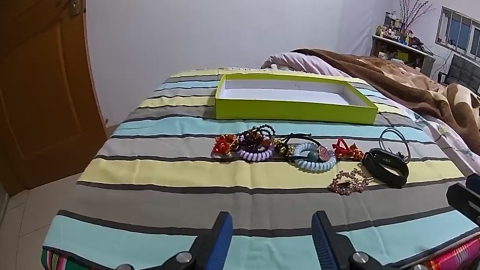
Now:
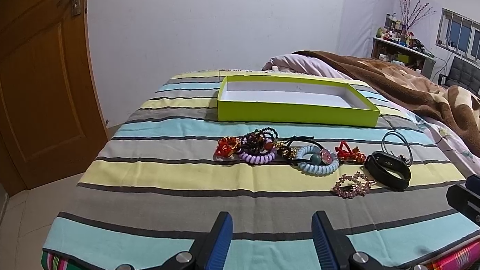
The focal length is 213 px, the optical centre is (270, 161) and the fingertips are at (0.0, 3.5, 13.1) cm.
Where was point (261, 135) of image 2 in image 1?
[259, 132]
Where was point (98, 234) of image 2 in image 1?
[97, 231]
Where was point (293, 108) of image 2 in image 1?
[291, 106]
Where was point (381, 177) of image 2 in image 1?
[378, 174]
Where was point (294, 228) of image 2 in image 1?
[291, 224]
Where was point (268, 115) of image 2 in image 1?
[266, 112]
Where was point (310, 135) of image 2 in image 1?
[307, 132]
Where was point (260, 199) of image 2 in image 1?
[257, 196]
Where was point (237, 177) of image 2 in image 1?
[234, 174]
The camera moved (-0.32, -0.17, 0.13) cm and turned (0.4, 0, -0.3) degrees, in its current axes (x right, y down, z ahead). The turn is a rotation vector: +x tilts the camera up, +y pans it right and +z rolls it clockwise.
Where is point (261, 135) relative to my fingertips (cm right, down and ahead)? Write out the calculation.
In image 1: (259, 132)
Lens distortion: small
Without the rotation = (259, 132) rotated by (-0.4, 0, 0.3) degrees = (259, 133)
Parallax in x = 259 - 261 = -2 px, too small to triangulate
Estimated depth ~ 25.4 cm
Right of the camera = (x - centre x) * depth / focal length = (261 - 270) * 25.4 / 213 = -1.1 cm
Down from the camera = (y - centre y) * depth / focal length = (135 - 161) * 25.4 / 213 = -3.1 cm
From the fingertips = (right, down, depth) - fingertips = (-1.1, -3.1, 25.4) - (0.0, 3.5, 13.1) = (-1.1, -6.6, 12.3) cm
Between the fingers? no
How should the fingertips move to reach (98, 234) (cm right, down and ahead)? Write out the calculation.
In image 1: (97, 231)
Lens distortion: too large to triangulate
Estimated depth ~ 14.1 cm
Right of the camera ~ -16.1 cm
Down from the camera ~ 6.8 cm
From the fingertips = (right, down, depth) - fingertips = (-16.1, 6.8, 14.1) - (0.0, 3.5, 13.1) = (-16.1, 3.3, 1.0) cm
Between the fingers? no
